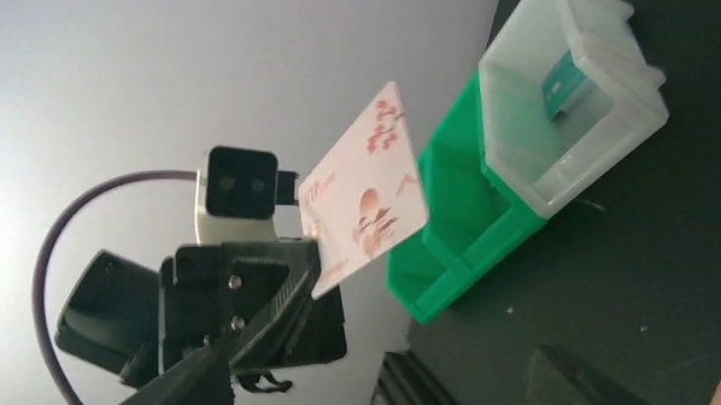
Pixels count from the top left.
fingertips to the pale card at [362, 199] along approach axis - 8.3 cm.
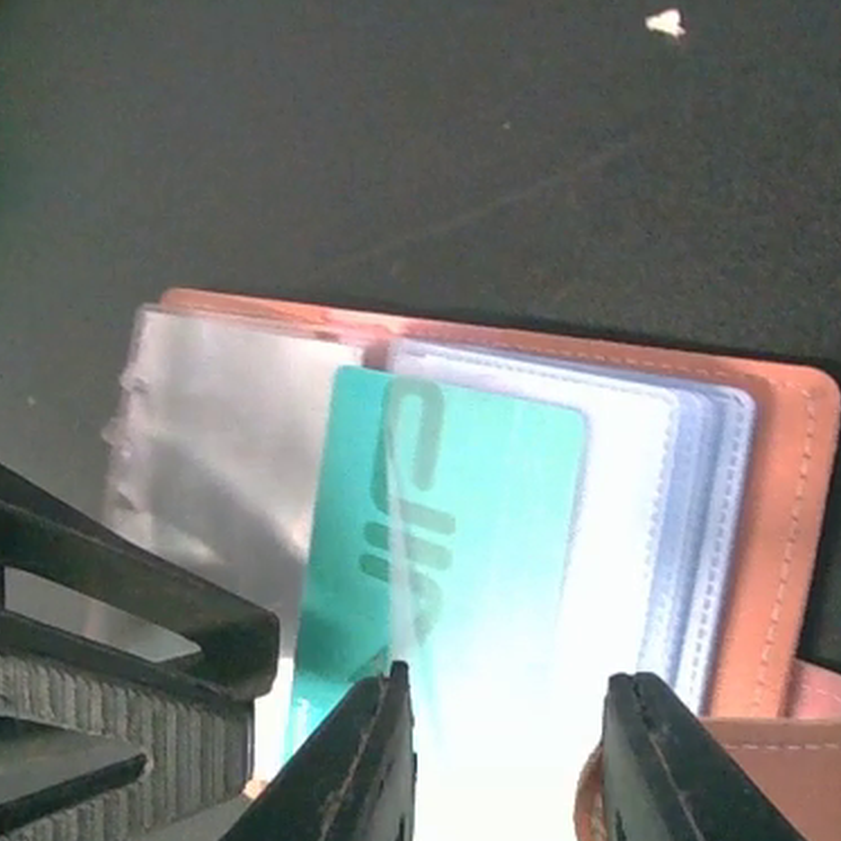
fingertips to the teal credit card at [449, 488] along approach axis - 5.6 cm.
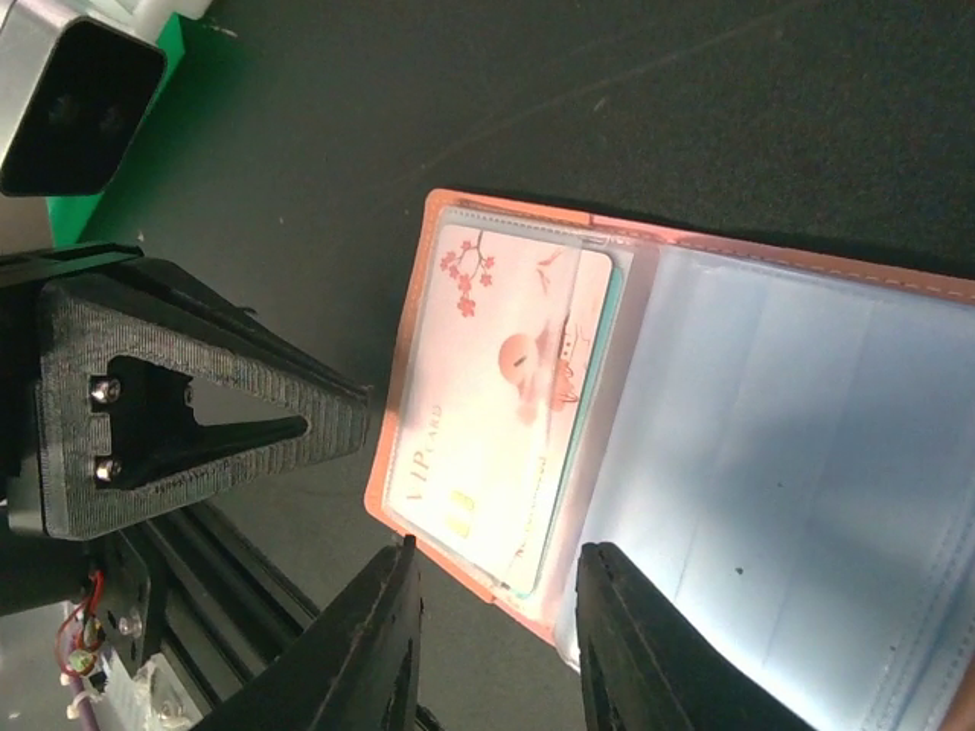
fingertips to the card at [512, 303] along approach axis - 7.2 cm.
